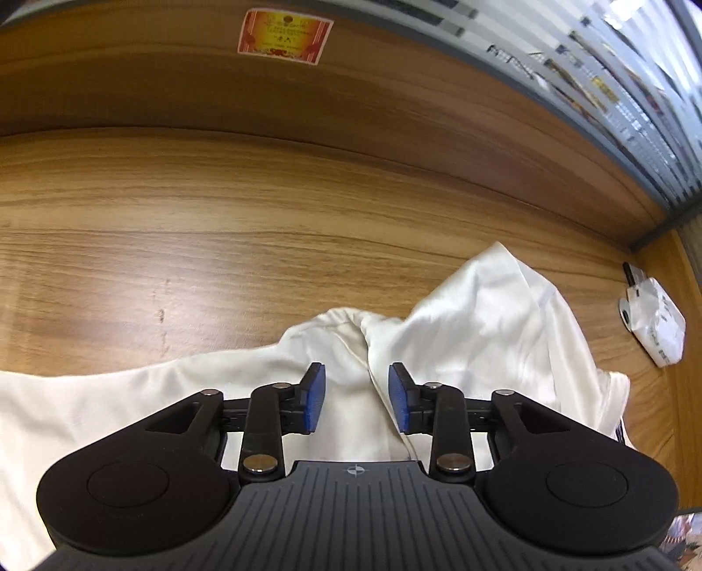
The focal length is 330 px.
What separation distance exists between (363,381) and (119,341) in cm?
15.7

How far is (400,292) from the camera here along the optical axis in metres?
0.250

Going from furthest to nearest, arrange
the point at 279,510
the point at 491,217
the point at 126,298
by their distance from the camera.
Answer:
1. the point at 491,217
2. the point at 126,298
3. the point at 279,510

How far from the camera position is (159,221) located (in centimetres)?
20.4

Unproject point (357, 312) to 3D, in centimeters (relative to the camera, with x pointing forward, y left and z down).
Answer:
(21.7, 0.1, 1.4)

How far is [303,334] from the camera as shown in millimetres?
200

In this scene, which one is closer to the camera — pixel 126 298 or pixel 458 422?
pixel 458 422

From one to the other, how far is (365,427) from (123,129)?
33.7 centimetres

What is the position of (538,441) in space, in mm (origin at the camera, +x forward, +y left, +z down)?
(61, -42, 35)

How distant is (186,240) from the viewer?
0.672ft

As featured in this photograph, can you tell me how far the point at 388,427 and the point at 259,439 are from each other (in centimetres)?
13.5

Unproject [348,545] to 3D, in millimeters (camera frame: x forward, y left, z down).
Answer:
(38, 2, 39)

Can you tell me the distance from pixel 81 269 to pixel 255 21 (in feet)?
0.714

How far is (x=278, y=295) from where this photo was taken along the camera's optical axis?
0.214m

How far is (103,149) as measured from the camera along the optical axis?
0.208 m

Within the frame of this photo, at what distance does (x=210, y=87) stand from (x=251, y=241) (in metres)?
0.147

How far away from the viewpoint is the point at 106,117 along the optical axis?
0.685 feet

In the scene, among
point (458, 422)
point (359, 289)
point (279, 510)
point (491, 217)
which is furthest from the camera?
point (491, 217)

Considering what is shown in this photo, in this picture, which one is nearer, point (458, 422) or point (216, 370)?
point (458, 422)

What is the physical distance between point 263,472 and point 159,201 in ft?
0.758

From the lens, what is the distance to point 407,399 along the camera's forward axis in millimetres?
104

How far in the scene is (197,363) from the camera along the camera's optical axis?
0.558 ft
